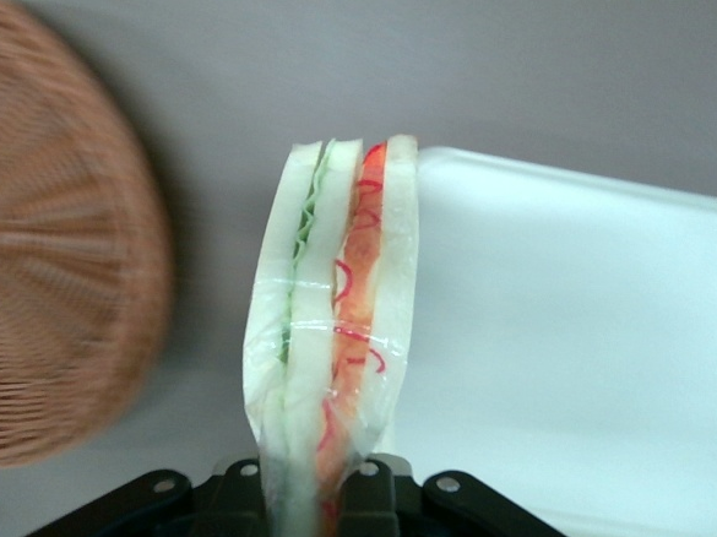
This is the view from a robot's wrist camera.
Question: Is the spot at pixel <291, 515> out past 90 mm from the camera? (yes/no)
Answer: Yes

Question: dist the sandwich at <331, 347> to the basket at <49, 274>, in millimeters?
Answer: About 259 mm

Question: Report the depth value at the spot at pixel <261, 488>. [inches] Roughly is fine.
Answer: About 4 in

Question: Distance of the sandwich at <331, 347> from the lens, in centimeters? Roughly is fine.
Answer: About 13 cm

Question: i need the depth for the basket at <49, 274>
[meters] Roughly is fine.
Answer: About 0.30 m

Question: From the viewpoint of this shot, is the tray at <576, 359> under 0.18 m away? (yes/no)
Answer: No

